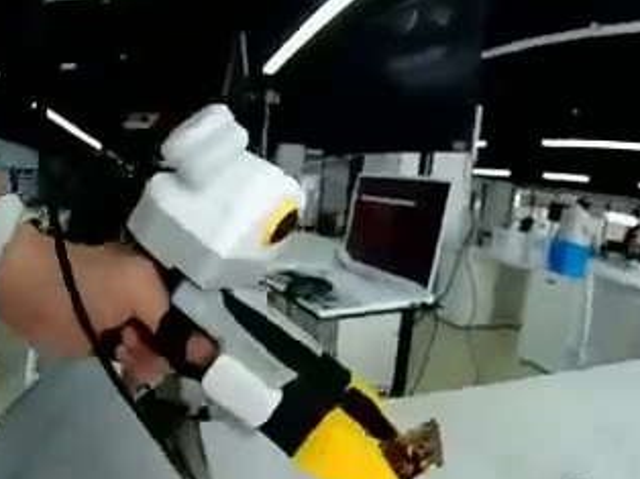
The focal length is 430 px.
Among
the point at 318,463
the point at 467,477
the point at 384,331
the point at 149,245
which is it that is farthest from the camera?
the point at 384,331

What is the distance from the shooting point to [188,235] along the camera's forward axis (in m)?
0.182

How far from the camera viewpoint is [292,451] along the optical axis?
16.6cm

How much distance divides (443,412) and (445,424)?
0.136 ft

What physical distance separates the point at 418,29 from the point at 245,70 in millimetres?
927

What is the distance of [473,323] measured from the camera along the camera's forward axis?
368.9 centimetres

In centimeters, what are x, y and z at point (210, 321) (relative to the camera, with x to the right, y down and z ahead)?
(-4.7, 3.3, 17.8)

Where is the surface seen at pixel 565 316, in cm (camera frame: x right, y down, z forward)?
(163.2, 46.0, 251.4)

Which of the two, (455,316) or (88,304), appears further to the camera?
(455,316)

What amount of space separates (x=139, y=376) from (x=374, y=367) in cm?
204.7

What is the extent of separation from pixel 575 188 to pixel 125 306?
239.48 inches

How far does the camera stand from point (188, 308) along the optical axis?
7.12 inches

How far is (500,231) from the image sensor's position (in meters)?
3.470

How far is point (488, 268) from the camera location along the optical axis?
364.1 centimetres

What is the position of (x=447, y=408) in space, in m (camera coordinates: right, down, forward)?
(0.200, 0.265, 0.622)

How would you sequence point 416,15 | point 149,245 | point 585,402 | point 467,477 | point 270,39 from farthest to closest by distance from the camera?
point 270,39
point 416,15
point 585,402
point 467,477
point 149,245

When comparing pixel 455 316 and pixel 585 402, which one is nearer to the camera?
pixel 585 402

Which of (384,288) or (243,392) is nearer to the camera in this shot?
(243,392)

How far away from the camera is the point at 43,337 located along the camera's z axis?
18.7cm

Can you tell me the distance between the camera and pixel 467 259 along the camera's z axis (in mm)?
3675

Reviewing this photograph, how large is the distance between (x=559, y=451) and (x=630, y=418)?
240mm

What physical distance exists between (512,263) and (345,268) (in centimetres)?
253.6

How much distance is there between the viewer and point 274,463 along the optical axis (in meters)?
0.458
